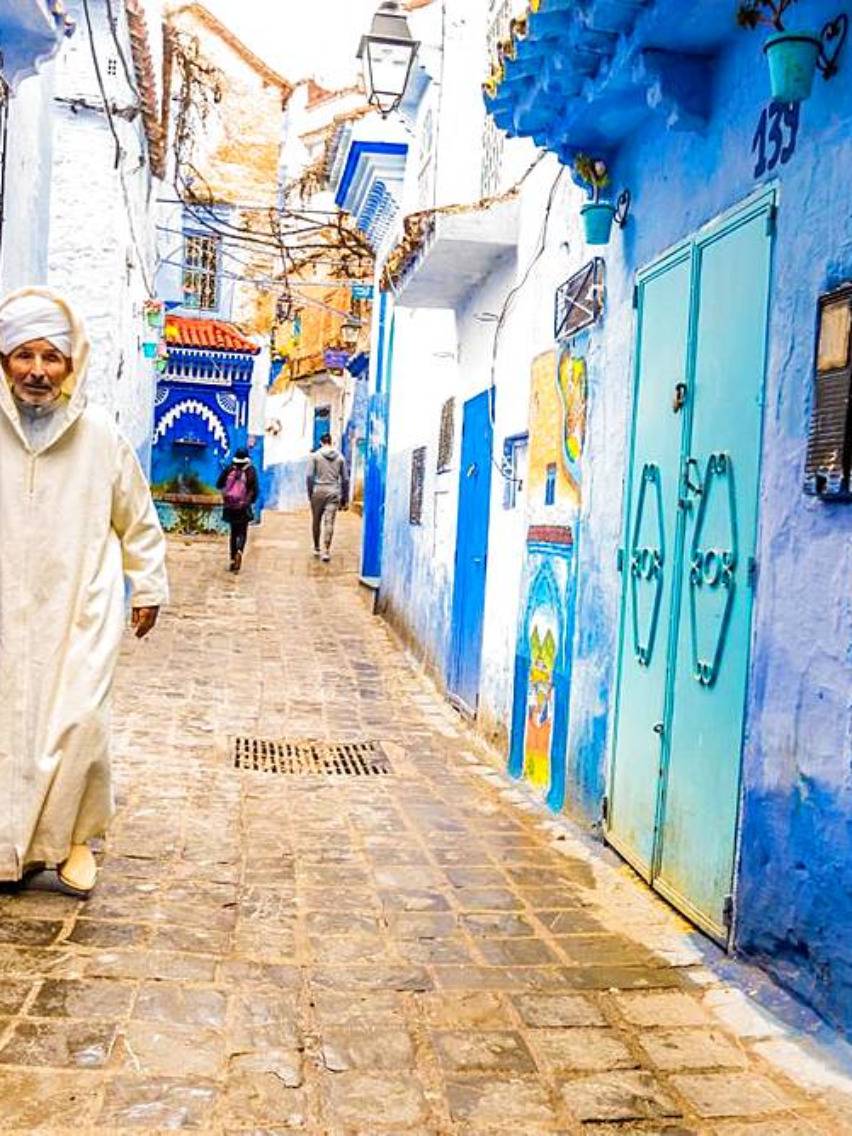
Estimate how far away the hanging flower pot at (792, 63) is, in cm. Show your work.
Opposite edges: (792, 33), (792, 103)
Real span ≈ 20.9 cm
Span in pixels = 103 − 33 = 70 px
Focal length ≈ 1290 px
Depth = focal length × real span ÷ span in pixels = 1290 × 20.9 ÷ 70 = 385.2 cm
